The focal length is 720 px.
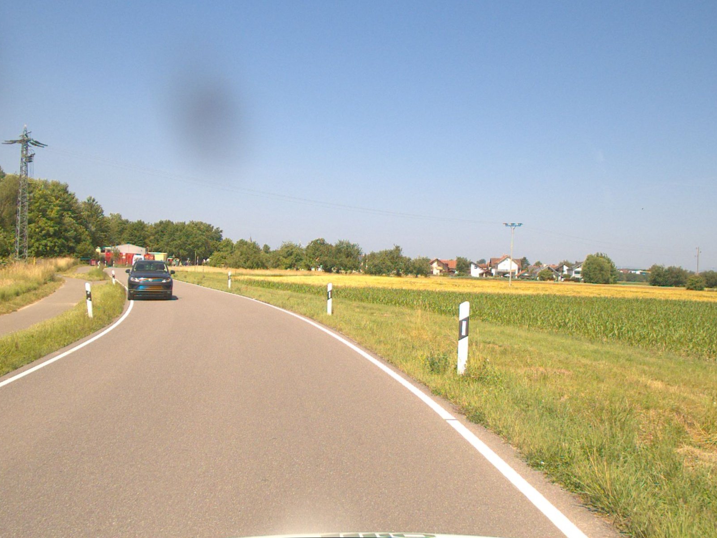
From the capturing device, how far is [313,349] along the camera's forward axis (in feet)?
44.3

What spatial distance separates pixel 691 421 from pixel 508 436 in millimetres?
4405

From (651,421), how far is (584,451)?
4305 mm

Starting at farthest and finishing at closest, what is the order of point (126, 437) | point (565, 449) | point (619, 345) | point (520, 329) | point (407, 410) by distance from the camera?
point (520, 329) → point (619, 345) → point (407, 410) → point (126, 437) → point (565, 449)

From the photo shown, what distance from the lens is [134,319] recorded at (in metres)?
21.3

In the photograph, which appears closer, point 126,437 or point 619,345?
point 126,437

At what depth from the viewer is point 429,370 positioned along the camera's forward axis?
1010cm

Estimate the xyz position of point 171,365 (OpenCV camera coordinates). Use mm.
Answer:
(-2949, 1447, 11325)

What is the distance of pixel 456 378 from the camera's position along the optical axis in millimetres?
9210

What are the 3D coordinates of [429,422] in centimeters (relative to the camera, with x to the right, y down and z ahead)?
(69, 144, 715)

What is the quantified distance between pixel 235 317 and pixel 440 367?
43.2 feet

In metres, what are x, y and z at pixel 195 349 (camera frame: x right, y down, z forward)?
(-3.06, 1.45, 13.53)

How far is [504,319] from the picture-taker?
108ft

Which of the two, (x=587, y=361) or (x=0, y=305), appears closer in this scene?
(x=587, y=361)

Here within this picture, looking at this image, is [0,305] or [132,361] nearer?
[132,361]

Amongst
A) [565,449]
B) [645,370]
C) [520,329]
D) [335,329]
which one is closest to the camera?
[565,449]

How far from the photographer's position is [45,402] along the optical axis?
26.5ft

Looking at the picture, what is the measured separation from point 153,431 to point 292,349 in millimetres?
6803

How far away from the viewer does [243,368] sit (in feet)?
35.6

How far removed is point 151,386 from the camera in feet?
30.6

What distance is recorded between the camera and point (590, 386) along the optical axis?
37.5ft

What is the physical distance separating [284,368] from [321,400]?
279 centimetres

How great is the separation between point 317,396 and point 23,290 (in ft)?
103
